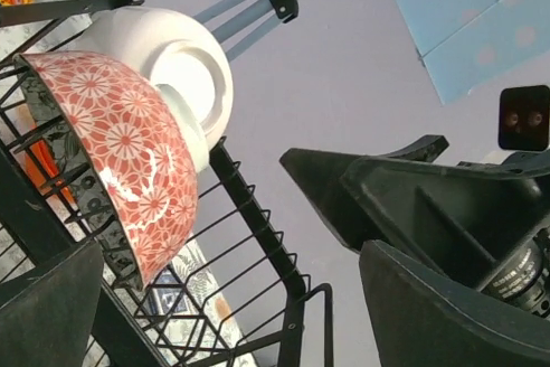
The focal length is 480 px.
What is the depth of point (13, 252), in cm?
46.6
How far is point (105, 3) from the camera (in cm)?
31.4
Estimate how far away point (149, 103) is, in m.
0.187
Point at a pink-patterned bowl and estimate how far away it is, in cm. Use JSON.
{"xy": [107, 101], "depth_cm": 17.7}
